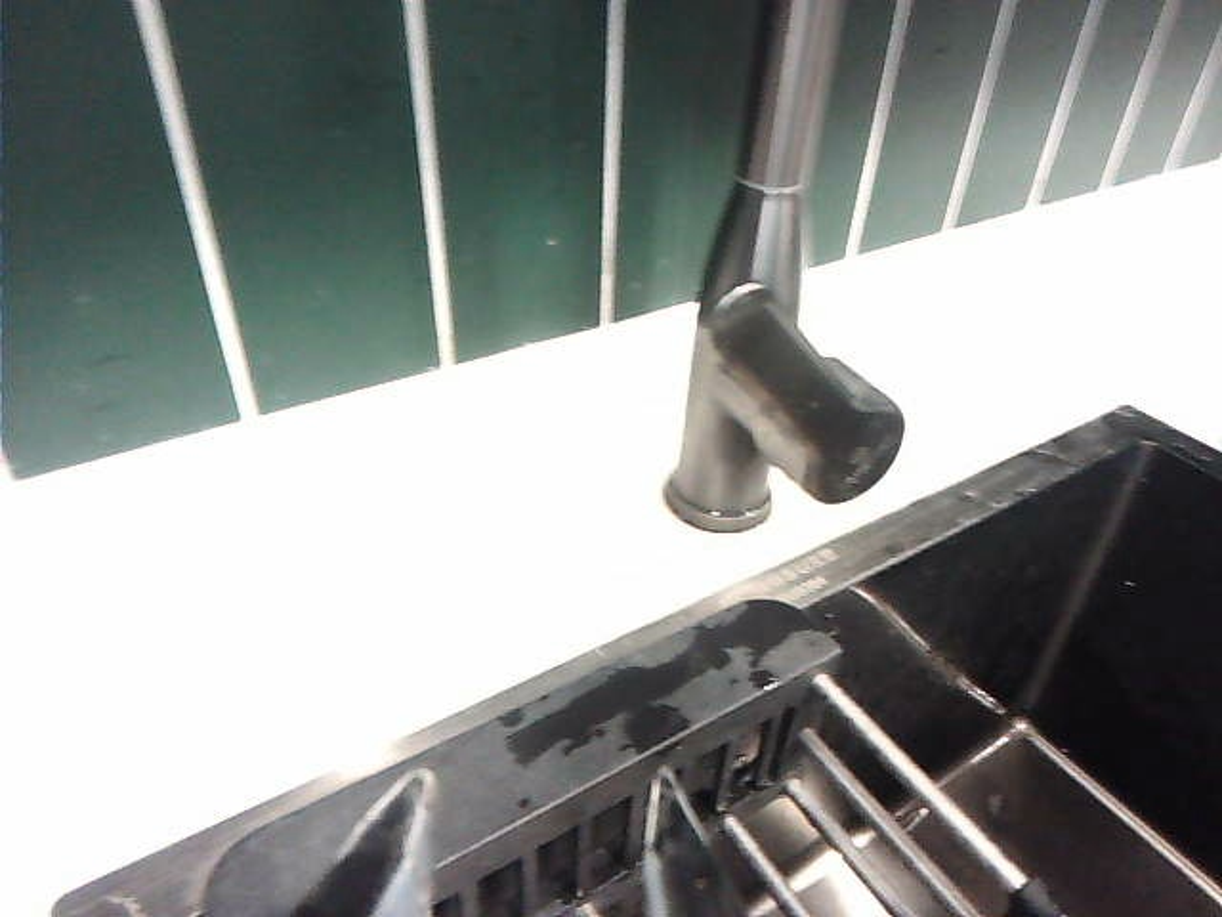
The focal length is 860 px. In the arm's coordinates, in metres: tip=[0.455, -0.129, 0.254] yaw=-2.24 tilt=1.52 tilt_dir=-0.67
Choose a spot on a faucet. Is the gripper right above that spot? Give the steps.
Faucet: pixel (770, 402)
Spot straight below the gripper: below the image
Gap right in the image ≈ 0.050 m
Gap up in the image ≈ 0.168 m
Image right, in the arm's axes = (cos(yaw), sin(yaw)) = (cos(-2.24), sin(-2.24)) = (-0.620, -0.784)
Image up, in the arm's axes = (-sin(yaw), cos(yaw)) = (0.784, -0.620)
Move = gap right × image right + gap up × image up = 0.050 × (-0.620, -0.784) + 0.168 × (0.784, -0.620) = (0.101, -0.143) m
Goal = tip + move = (0.455, -0.129) + (0.101, -0.143) = (0.556, -0.272) m
Distance to move = √(0.101² + (-0.143)²) = 0.175 m
Lined up (within 0.02 m)? 0.175 ≥ 0.02, so no
